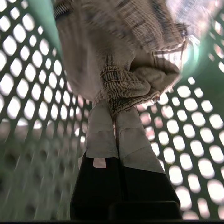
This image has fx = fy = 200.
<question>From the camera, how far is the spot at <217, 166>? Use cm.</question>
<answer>The camera is 25.4 centimeters from the spot at <217, 166>.</answer>
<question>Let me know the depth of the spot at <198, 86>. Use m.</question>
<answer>0.320 meters, roughly.</answer>
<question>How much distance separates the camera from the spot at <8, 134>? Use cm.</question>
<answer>It's roughly 18.0 centimeters from the lens.</answer>
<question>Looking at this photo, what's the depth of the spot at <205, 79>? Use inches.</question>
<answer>About 12.5 inches.</answer>
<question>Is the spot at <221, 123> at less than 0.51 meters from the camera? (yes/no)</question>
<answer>yes</answer>
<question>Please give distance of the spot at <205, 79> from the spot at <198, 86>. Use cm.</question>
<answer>approx 1.4 centimeters</answer>
